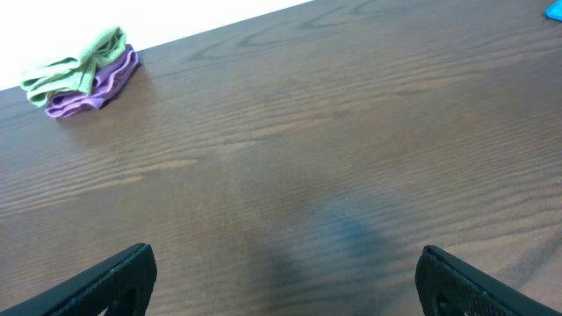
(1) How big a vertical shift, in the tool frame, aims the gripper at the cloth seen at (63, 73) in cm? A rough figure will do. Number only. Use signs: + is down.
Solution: -1
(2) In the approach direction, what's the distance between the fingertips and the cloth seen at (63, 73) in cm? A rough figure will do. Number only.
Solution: 32
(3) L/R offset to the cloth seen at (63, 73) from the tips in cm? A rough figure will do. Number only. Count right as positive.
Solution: -29
